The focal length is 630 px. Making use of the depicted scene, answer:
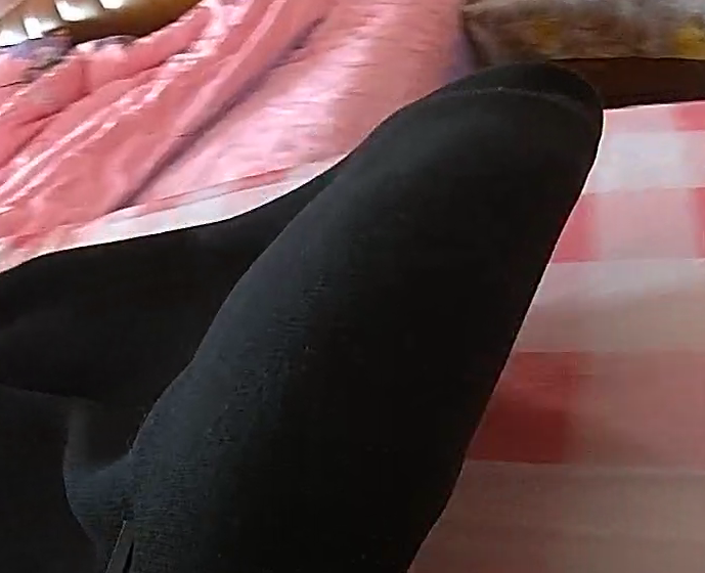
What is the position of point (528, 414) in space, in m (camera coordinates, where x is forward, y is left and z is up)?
(0.255, -0.075, -0.051)

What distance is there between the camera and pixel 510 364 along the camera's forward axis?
0.912ft

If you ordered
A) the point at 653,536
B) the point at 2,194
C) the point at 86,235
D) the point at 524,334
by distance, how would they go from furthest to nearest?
1. the point at 2,194
2. the point at 86,235
3. the point at 524,334
4. the point at 653,536

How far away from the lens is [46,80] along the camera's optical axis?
1424 millimetres

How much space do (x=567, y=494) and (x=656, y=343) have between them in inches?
3.22

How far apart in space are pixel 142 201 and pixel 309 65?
0.398 meters

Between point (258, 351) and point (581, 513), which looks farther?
point (581, 513)

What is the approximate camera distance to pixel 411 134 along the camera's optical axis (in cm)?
18.2

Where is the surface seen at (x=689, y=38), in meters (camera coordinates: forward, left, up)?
(1.105, -0.709, 0.528)

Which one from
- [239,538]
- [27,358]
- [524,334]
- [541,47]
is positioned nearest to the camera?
[239,538]

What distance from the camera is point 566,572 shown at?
0.200 meters

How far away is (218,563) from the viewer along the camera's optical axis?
0.093 meters

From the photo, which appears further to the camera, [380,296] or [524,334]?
[524,334]

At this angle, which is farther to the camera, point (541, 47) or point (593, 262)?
point (541, 47)

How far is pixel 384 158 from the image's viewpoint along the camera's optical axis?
173mm

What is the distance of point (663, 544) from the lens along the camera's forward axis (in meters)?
0.192

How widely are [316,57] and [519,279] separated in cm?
104.0

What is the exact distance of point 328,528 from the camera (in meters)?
0.099

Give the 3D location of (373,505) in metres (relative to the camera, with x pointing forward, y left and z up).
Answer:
(0.103, -0.004, -0.037)

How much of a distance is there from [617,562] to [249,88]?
1040mm

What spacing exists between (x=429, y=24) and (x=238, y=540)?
4.022ft

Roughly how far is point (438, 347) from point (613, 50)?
4.329 feet

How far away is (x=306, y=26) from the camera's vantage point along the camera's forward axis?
1218mm
